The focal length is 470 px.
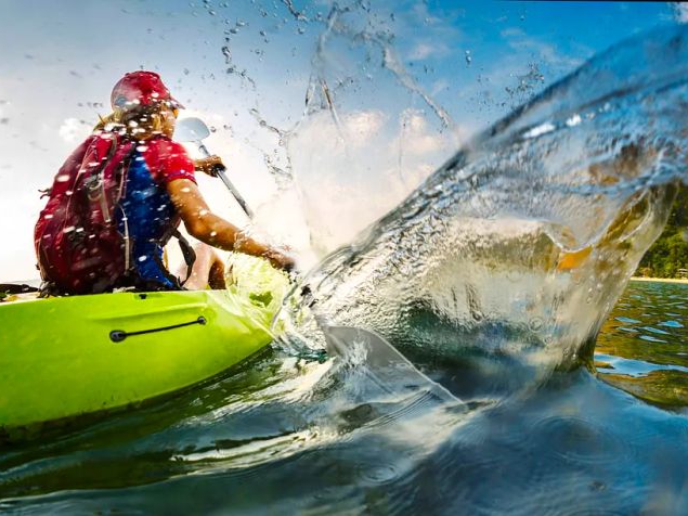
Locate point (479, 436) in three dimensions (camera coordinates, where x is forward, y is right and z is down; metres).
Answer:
(1.88, 0.55, 0.72)

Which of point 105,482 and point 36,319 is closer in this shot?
point 105,482

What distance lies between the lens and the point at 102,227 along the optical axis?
2808mm

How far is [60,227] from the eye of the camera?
276 centimetres

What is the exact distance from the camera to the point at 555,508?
143cm

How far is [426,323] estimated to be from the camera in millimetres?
2984

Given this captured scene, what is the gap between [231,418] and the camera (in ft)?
7.31

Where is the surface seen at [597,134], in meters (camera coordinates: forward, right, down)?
(1.99, 1.09, -0.53)

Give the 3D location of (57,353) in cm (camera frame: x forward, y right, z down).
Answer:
(234, -141, 47)

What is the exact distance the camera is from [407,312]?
3.07m

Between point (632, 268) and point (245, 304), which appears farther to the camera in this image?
point (245, 304)

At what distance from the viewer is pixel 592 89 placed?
6.12 ft

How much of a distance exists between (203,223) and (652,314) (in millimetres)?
8490

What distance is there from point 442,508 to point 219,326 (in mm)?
2079

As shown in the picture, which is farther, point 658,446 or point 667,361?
point 667,361

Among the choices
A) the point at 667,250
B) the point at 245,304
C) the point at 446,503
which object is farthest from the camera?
the point at 667,250

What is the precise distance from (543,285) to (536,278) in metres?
0.05

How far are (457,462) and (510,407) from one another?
61cm

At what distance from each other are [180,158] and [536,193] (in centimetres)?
222

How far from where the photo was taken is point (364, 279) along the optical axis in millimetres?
3067

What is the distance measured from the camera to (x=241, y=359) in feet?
10.8

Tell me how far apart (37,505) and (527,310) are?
2298 millimetres

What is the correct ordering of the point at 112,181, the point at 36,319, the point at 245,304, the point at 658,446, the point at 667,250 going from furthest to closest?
the point at 667,250, the point at 245,304, the point at 112,181, the point at 36,319, the point at 658,446
